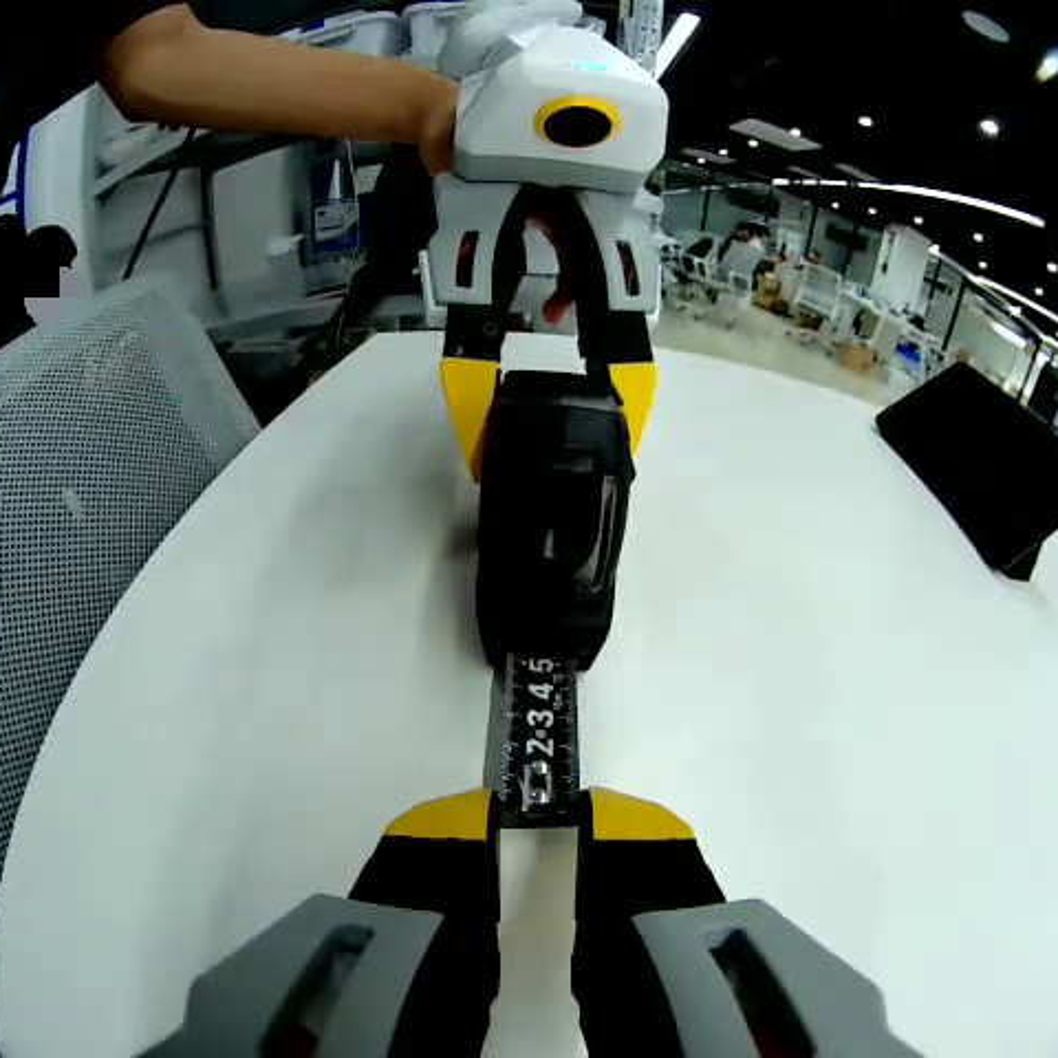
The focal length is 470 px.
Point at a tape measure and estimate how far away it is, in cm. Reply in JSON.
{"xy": [538, 781], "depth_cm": 12.0}
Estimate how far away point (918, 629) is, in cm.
19.4
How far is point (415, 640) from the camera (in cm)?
17.2
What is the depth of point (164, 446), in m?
0.226
